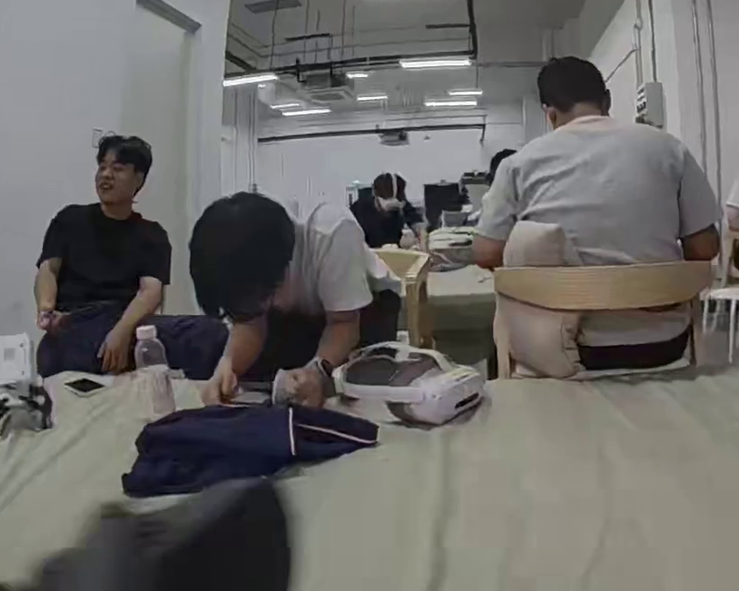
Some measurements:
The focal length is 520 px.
[INFO] camera-to-spot at pixel [695, 313] distance: 109.2cm.
[INFO] 3D distance between the spot at pixel [688, 201] and the spot at pixel [582, 265]: 31.6cm.
[INFO] more distant: the spot at pixel [182, 135] or the spot at pixel [688, 201]: The spot at pixel [182, 135].
